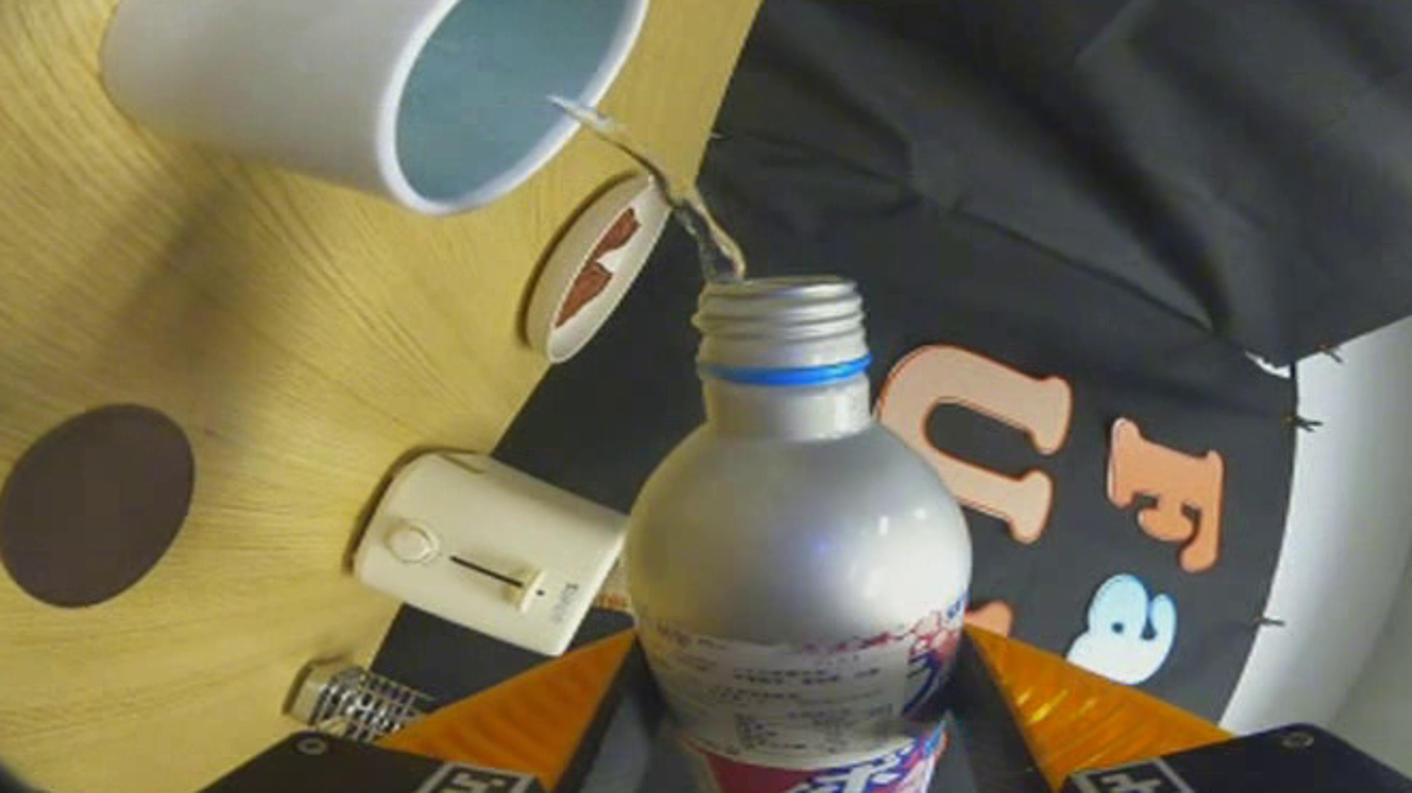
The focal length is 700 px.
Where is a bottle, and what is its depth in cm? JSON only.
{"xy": [792, 525], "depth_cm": 10.4}
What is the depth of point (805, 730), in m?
0.107
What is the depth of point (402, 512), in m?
0.395
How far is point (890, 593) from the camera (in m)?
0.104
